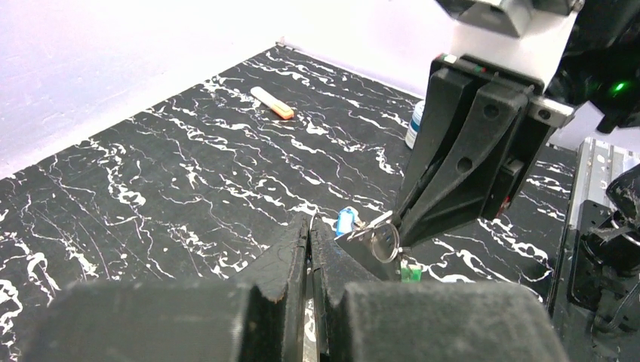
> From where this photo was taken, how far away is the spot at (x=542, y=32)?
The camera is 15.7 cm from the spot at (x=542, y=32).
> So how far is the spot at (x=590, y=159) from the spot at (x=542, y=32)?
Roughly 57.4 cm.
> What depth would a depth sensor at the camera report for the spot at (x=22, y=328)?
33.3 cm.
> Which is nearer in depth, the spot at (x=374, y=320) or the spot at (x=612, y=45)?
It's the spot at (x=374, y=320).
